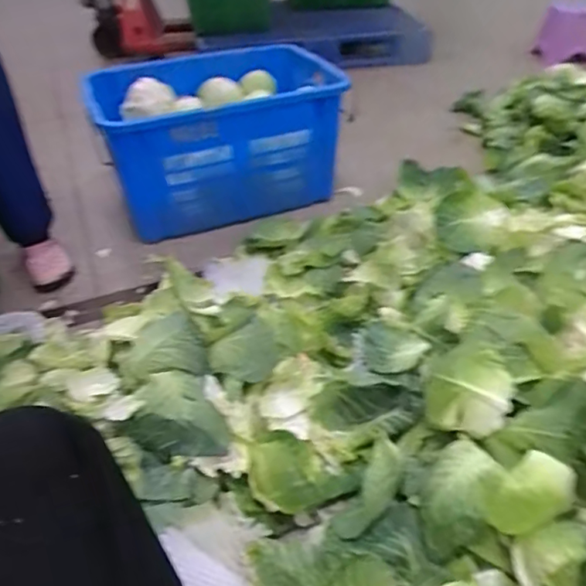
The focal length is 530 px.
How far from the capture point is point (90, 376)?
3.011 feet

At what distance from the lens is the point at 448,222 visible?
1.20m

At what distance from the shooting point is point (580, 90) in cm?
184.4

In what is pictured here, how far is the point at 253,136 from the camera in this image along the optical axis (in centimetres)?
141.3

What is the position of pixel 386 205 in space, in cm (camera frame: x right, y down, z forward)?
(25.4, -23.7, 144.2)

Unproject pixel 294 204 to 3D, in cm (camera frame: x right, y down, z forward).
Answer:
(0.6, -26.4, 159.1)

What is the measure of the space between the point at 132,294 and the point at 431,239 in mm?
730

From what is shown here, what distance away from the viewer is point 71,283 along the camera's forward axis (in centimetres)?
137.2

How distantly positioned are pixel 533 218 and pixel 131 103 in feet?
3.72

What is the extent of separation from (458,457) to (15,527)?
57.5 centimetres

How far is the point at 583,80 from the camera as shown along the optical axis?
1.84 m

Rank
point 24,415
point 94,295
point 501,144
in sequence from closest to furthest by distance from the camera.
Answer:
point 24,415 → point 94,295 → point 501,144

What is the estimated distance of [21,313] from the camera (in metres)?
1.14

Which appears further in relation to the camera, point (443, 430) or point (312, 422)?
point (312, 422)

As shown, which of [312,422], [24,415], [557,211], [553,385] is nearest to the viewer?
[24,415]

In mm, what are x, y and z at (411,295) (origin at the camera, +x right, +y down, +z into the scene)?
(260, 6, 1171)

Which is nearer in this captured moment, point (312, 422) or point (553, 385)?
point (553, 385)

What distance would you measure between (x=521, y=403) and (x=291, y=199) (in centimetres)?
96.2

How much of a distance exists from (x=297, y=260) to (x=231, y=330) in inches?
15.48

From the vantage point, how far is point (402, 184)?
4.972 ft

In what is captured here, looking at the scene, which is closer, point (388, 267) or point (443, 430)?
point (443, 430)

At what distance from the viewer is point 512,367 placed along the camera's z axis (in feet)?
2.74

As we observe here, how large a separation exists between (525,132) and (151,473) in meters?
1.56
